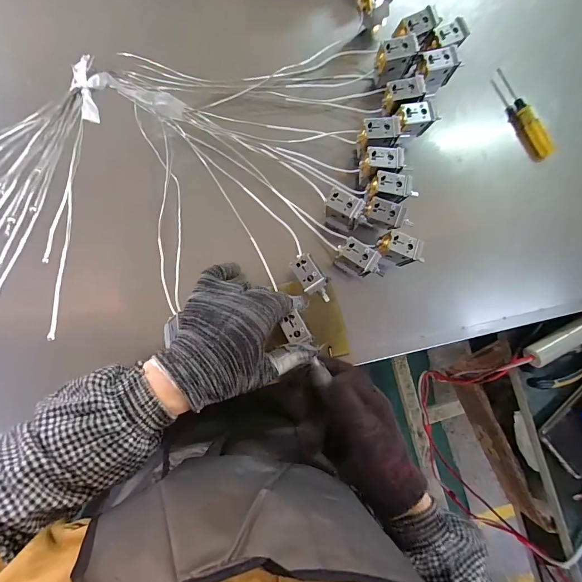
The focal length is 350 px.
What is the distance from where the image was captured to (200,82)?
1.305ft

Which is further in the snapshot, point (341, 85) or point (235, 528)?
point (341, 85)

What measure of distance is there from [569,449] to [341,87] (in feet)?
2.479

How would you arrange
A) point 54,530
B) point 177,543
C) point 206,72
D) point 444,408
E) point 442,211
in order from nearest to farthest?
point 177,543 < point 54,530 < point 206,72 < point 442,211 < point 444,408

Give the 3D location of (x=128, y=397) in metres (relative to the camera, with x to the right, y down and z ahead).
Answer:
(-0.127, 0.083, 0.274)

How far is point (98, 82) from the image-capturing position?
0.302 meters

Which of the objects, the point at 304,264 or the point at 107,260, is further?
the point at 107,260

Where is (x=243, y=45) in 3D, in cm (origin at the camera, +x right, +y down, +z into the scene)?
(-6.3, -32.2, 46.1)

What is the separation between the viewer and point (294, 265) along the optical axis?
0.365 meters

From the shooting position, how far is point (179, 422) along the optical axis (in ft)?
1.425

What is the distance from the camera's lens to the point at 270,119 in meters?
0.428

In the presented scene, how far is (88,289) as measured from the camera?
42.9 centimetres

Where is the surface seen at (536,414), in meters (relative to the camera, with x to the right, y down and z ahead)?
(0.338, 0.171, 0.487)

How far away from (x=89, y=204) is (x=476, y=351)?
2.229 feet

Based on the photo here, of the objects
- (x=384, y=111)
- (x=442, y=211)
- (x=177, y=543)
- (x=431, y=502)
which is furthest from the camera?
(x=442, y=211)

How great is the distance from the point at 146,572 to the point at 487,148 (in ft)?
1.937

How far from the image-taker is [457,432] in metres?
1.236

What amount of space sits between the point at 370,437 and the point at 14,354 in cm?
40.2

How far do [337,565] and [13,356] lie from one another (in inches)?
15.99

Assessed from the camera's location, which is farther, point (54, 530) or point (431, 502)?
point (431, 502)

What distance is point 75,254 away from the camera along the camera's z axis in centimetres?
41.7

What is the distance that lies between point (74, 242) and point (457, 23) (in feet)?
1.658

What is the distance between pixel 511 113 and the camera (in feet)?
1.505
